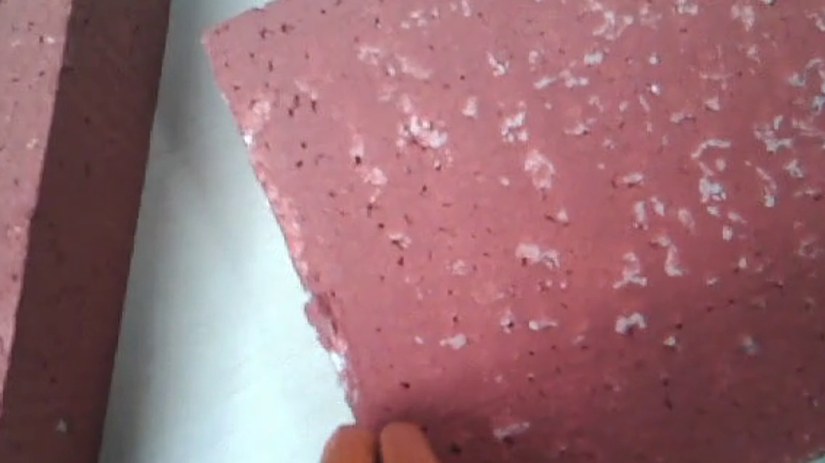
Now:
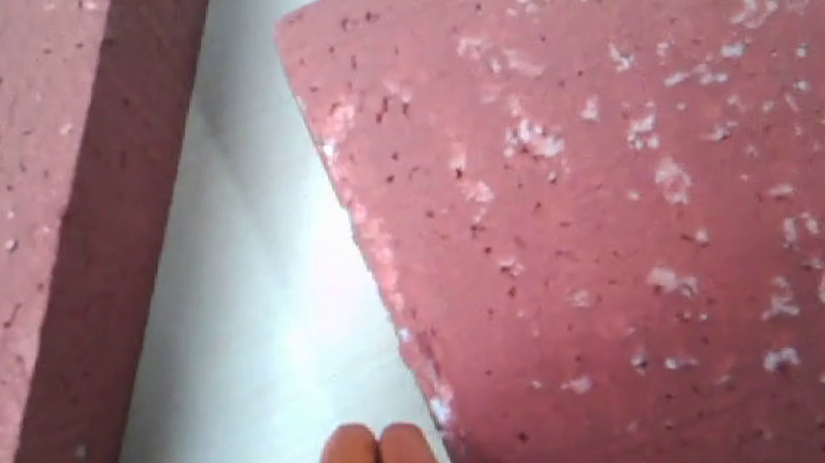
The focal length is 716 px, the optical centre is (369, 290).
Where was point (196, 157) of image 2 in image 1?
[160, 170]
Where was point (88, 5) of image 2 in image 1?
[47, 39]
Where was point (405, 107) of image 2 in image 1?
[314, 103]
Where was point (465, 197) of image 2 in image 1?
[363, 180]
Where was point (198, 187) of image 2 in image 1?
[164, 195]
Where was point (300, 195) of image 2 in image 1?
[253, 197]
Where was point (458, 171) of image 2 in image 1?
[357, 158]
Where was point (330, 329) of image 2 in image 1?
[284, 315]
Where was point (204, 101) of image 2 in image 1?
[167, 120]
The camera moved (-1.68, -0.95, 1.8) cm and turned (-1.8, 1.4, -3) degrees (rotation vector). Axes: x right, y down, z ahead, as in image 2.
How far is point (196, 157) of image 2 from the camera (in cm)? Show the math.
Match in image 1: (160, 170)
Lens distortion: small
Corrected for the turn = (160, 170) rotated by (1.8, -1.4, 3) degrees = (147, 134)
Disparity in x = 147 - 196 = -49 px
Pixels from centre = 147 - 369 = -222 px
Depth = (focal length * move right - pixels from centre * move ahead) / disparity = (716 * (-1.68) - (-222) * 1.8) / (-49) = (-1202.88 - (-399.6)) / (-49) = -803.28 / (-49) = 16.4 cm
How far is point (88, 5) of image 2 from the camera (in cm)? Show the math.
Match in image 1: (47, 39)
Lens distortion: small
Corrected for the turn = (47, 39) rotated by (1.8, -1.4, 3) degrees = (36, -7)
Disparity in x = 36 - 88 = -52 px
Pixels from centre = 36 - 369 = -333 px
Depth = (focal length * move right - pixels from centre * move ahead) / disparity = (716 * (-1.68) - (-333) * 1.8) / (-52) = (-1202.88 - (-599.4)) / (-52) = -603.48 / (-52) = 11.6 cm
